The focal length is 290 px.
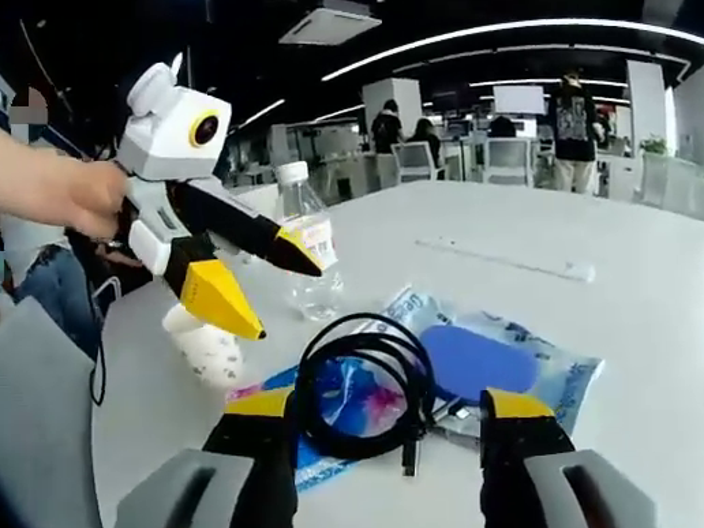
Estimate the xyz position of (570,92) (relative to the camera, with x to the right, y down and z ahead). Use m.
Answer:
(1.771, -1.468, 1.551)

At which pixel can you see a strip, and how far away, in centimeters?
[504, 259], 37.8 centimeters

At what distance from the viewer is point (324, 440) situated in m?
0.17

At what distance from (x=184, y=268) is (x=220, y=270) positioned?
0.70 inches

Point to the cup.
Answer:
[203,348]

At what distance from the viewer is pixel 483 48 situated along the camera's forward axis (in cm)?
361.9

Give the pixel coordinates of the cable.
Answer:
(367, 328)

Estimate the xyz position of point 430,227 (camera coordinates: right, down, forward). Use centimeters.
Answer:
(15.7, -7.5, 56.1)

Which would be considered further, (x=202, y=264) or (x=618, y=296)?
(x=618, y=296)

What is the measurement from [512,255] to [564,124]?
92.69 inches

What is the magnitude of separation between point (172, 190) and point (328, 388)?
194mm

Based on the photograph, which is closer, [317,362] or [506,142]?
[317,362]

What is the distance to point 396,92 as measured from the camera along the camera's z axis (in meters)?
4.65

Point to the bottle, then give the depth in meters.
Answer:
(321,292), 0.312 meters

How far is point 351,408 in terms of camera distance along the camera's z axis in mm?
192

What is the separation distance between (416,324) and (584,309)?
0.634ft

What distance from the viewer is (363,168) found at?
4.25 m

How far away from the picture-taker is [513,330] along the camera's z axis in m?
0.23

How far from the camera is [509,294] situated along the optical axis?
0.980 ft

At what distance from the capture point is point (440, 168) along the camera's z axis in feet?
9.61

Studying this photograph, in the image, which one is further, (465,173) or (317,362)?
(465,173)
